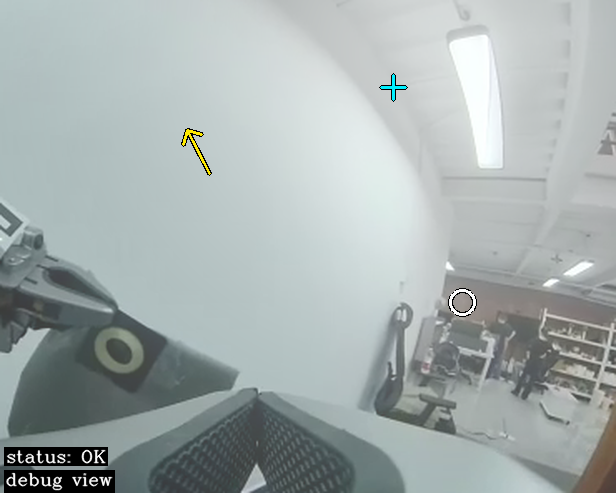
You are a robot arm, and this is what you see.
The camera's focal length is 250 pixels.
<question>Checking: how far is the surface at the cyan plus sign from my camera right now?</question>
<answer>1.57 m.</answer>
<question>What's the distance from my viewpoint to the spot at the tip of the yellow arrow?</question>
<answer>0.57 m.</answer>
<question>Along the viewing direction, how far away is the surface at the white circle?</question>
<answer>5.51 m.</answer>
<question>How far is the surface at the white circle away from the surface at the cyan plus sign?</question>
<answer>5.48 m.</answer>
